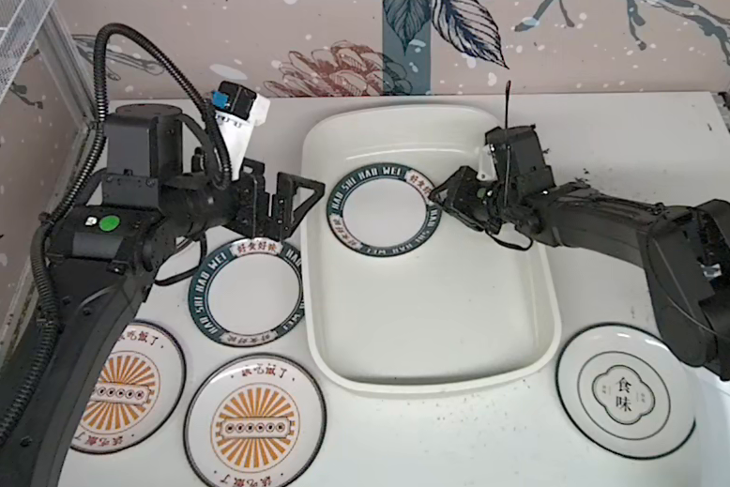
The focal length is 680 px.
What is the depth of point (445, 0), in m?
1.127
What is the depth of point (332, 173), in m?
1.106
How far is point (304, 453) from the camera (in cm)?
83.6
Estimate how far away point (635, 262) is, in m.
0.616
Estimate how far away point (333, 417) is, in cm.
87.6
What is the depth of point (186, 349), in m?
0.934
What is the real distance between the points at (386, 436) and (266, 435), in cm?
15.1
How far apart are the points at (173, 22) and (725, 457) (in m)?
0.965
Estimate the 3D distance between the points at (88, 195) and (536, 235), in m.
0.500
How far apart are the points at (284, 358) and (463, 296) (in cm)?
26.4
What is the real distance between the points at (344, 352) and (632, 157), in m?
0.613
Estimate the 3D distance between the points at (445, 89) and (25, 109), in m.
0.712
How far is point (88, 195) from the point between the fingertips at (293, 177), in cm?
23.8
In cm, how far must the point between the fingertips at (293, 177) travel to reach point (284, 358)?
28.8
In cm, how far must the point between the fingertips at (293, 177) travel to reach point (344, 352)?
29.1
